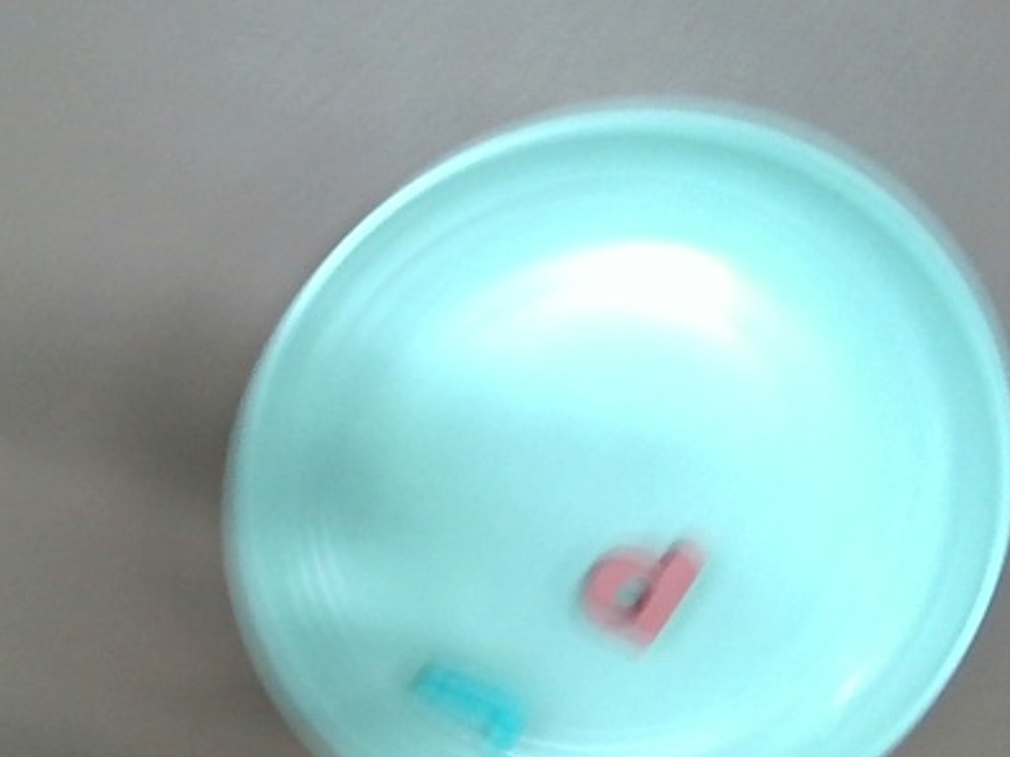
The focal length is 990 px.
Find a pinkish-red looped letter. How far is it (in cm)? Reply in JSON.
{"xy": [643, 592], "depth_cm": 27.3}
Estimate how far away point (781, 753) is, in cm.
27.5
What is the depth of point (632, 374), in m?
0.258
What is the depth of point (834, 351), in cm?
25.4
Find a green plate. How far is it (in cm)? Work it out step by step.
Location: (589, 323)
Edges: (306, 284), (943, 684)
Size in pixels = √((943 - 306)² + (684 - 284)²) = 752 px
Real size ≈ 19.4 cm
Depth = focal length · real size / size in pixels = 990 · 19.4 / 752 = 25.5 cm
